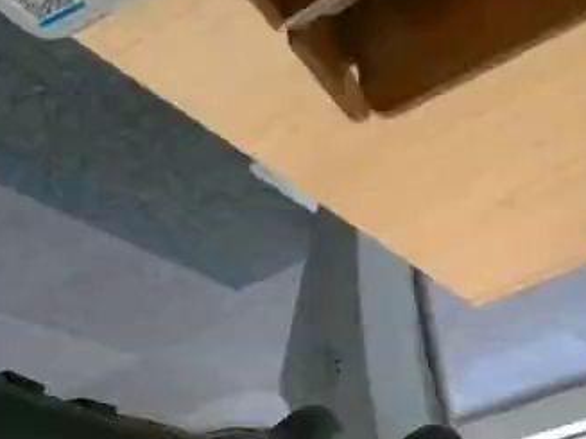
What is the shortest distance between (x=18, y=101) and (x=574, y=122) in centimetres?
133.6

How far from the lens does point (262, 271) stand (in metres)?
2.202

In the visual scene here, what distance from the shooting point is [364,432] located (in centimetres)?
130.8

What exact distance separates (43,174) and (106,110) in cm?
25.8

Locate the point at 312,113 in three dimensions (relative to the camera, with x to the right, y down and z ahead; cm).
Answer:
(1.3, -5.8, 44.1)

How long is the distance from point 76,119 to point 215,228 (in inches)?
18.94

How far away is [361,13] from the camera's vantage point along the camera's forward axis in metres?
0.239

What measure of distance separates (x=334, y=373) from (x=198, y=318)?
1.057 m

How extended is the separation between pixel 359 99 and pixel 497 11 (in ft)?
0.154

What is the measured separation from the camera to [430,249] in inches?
22.73

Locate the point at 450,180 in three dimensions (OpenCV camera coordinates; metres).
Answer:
(0.105, -0.026, 0.505)

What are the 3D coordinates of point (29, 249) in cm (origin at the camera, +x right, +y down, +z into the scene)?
(-63.0, 7.9, 202.1)

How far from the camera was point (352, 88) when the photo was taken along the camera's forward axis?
0.231 meters

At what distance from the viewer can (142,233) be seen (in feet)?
6.595

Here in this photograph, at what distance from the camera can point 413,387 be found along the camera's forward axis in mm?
1472

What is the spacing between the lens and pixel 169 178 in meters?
1.832

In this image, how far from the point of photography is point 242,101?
42.9cm

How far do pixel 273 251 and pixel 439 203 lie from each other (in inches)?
63.13
